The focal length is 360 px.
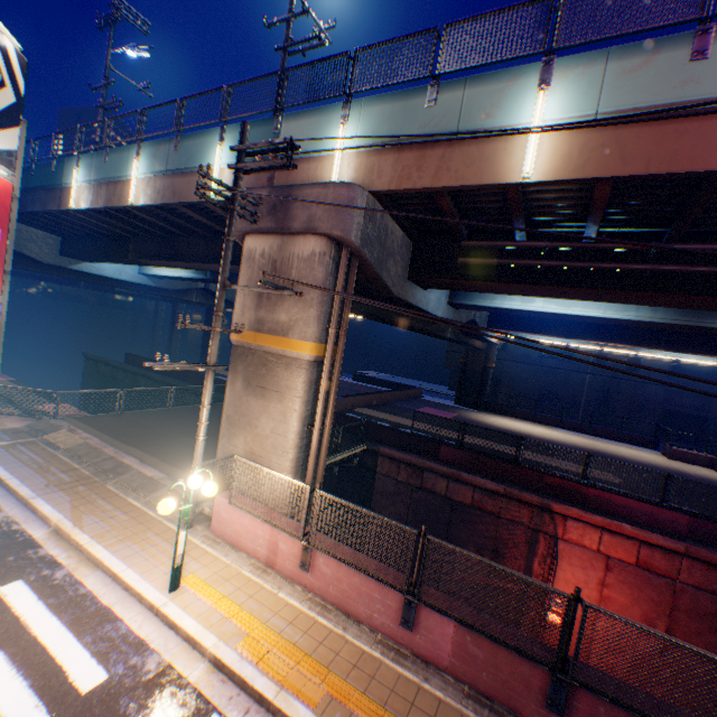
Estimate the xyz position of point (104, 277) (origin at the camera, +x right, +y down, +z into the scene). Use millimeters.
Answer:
(-20504, -6563, 28969)

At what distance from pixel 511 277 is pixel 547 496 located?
949 centimetres

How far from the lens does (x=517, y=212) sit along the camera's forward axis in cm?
916

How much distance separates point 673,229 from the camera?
846 centimetres

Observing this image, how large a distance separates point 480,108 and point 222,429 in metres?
11.0

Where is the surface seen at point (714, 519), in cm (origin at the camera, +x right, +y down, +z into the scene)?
(1238, 559, 1248)

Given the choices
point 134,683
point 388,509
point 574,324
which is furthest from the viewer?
point 574,324

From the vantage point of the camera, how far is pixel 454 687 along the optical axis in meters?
5.86

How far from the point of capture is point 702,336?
21.3 metres

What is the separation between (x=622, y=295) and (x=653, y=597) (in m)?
11.3

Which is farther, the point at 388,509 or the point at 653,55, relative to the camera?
the point at 388,509

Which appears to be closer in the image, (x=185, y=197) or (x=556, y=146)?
(x=556, y=146)

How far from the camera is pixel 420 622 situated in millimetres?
6359

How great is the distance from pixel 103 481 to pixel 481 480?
14.1m

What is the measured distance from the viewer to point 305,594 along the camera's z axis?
737 cm

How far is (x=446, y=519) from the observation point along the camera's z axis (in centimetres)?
1669

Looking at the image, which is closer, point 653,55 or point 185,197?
point 653,55

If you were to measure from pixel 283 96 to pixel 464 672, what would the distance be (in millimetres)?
14927

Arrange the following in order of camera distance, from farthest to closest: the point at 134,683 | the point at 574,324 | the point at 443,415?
the point at 443,415 > the point at 574,324 > the point at 134,683

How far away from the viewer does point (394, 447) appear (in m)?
18.2

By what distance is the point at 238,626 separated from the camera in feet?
20.9

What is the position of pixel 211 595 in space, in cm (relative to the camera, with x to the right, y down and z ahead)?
(-287, 462, 698)

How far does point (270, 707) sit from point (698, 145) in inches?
459
